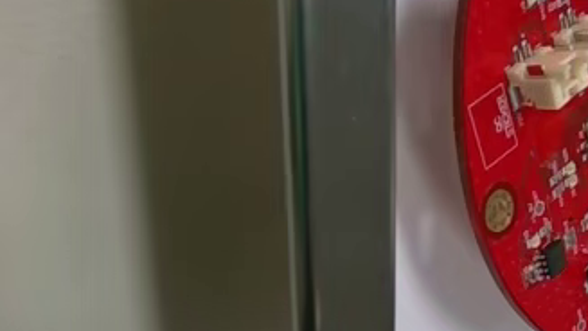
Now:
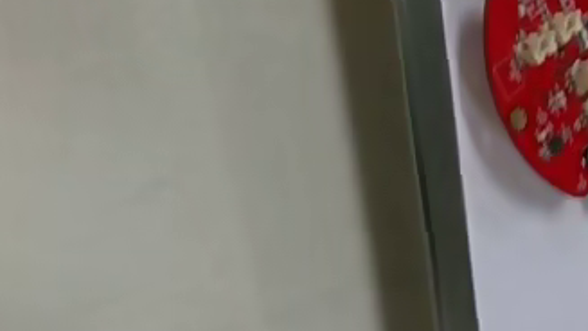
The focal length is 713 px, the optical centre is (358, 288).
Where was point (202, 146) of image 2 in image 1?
[19, 117]
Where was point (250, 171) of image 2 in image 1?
[113, 179]
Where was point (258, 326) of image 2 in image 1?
out of view
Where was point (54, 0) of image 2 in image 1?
out of view
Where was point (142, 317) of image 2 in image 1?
out of view
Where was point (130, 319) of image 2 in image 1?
out of view
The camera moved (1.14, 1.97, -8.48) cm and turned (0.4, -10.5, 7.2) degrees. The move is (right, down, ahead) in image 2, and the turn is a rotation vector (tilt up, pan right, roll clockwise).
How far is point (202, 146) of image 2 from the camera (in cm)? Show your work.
Same point in image 1: (19, 117)
Lens distortion: small
With the camera's turn undone = (19, 117) rotated by (-0.4, 10.5, -7.2) degrees = (151, 167)
Disparity in x = 151 - 202 = -51 px
Pixels from centre = 151 - 358 = -207 px
Depth = (focal length * move right - pixels from centre * move ahead) / disparity = (713 * 1.14 - (-207) * (-8.48)) / (-51) = (812.82 - 1755.36) / (-51) = -942.54 / (-51) = 18.5 cm
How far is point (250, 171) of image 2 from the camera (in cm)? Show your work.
Same point in image 1: (113, 179)
Lens distortion: small
With the camera's turn undone = (113, 179) rotated by (-0.4, 10.5, -7.2) degrees = (241, 211)
Disparity in y = 211 - 171 = 40 px
Pixels from centre = 211 - 288 = -77 px
Depth = (focal length * move down - pixels from centre * move ahead) / disparity = (713 * 1.97 - (-77) * (-8.48)) / 40 = (1404.61 - 652.96) / 40 = 751.65 / 40 = 18.8 cm
